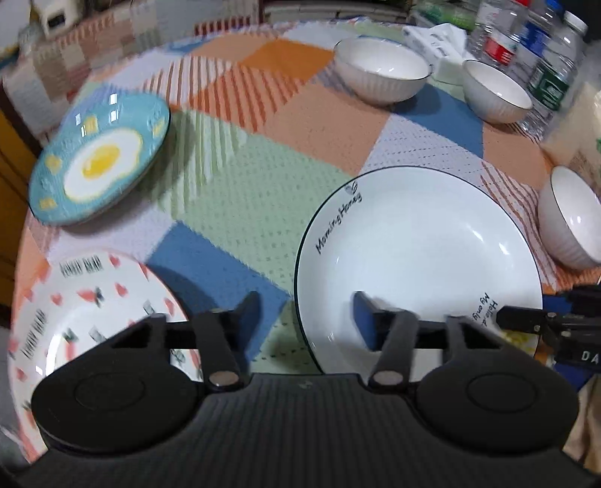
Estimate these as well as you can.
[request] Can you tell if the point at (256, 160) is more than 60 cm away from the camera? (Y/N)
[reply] N.
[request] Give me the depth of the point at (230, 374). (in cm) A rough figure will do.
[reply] 6
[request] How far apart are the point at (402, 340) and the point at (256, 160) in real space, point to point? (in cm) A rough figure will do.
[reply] 22
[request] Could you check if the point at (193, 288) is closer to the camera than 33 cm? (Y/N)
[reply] Y.
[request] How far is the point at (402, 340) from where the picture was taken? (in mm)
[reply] 83
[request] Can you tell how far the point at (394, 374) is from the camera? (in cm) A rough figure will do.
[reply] 6
